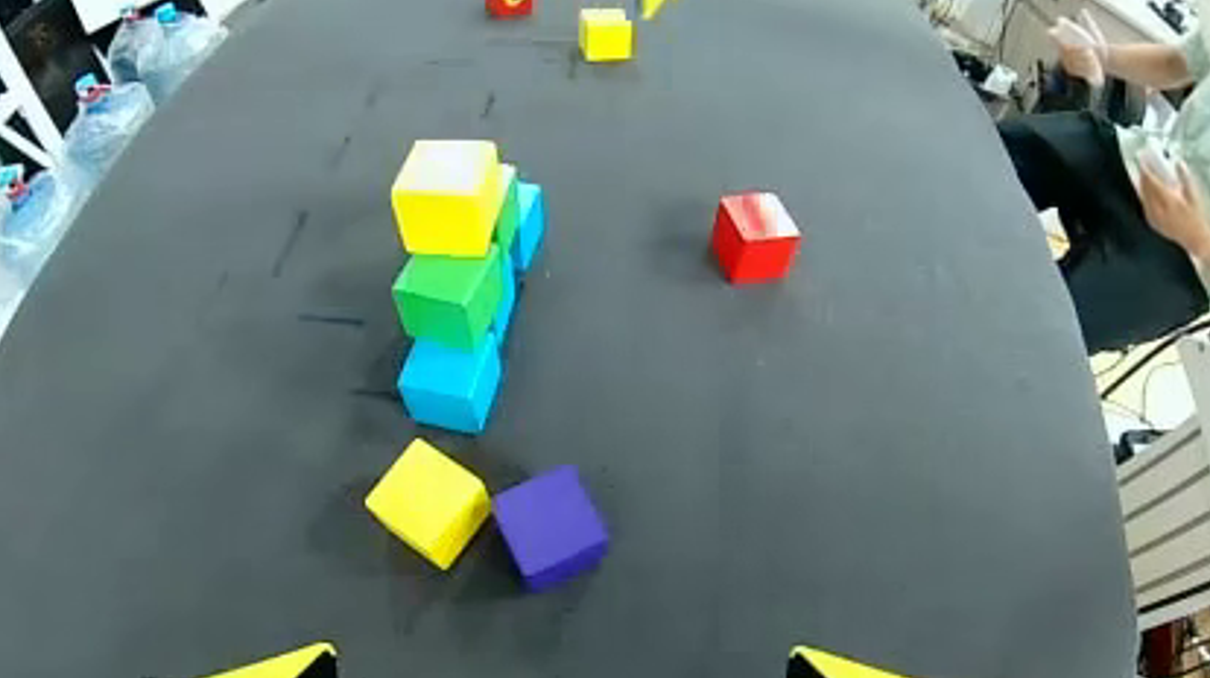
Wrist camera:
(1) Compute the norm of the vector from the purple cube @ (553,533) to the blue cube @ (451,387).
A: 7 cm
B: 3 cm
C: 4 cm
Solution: A
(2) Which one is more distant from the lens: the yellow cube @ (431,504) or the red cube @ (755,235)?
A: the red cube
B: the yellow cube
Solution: A
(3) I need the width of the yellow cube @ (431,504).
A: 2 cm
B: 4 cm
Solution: B
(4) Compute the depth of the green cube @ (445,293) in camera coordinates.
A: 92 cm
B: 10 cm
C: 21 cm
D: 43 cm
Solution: C
